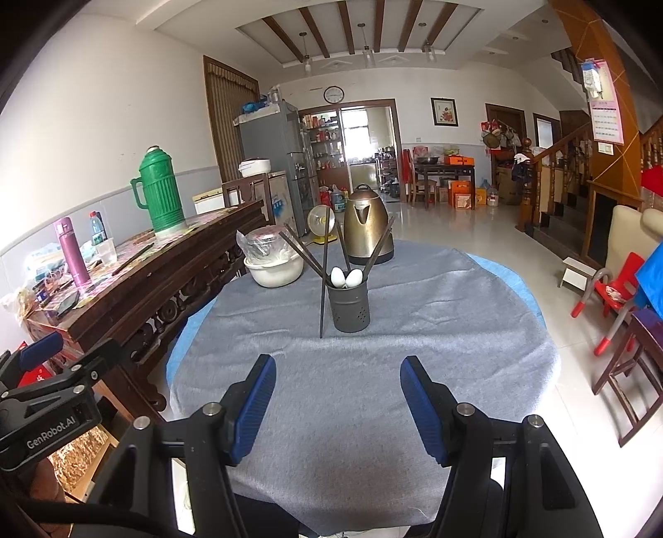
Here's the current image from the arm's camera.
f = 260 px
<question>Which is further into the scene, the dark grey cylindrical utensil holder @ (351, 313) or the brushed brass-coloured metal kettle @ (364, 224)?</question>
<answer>the brushed brass-coloured metal kettle</answer>
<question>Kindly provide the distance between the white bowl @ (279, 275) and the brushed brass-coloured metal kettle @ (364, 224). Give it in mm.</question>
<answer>276 mm</answer>
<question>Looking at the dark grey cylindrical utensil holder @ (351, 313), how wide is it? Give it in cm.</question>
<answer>7.1 cm</answer>
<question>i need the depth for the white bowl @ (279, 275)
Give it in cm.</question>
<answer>68.2 cm</answer>
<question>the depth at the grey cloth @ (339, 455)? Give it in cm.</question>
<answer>27.5 cm</answer>
